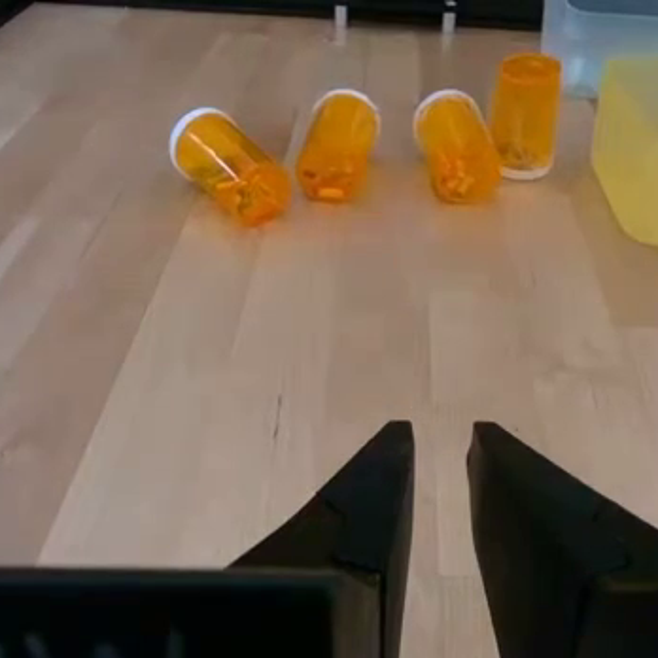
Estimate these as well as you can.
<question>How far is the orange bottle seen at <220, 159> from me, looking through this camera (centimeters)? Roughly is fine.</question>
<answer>Roughly 35 centimeters.</answer>
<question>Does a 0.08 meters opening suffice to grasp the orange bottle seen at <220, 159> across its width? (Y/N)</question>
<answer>Y.</answer>
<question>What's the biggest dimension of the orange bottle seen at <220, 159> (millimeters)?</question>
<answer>Roughly 78 millimeters.</answer>
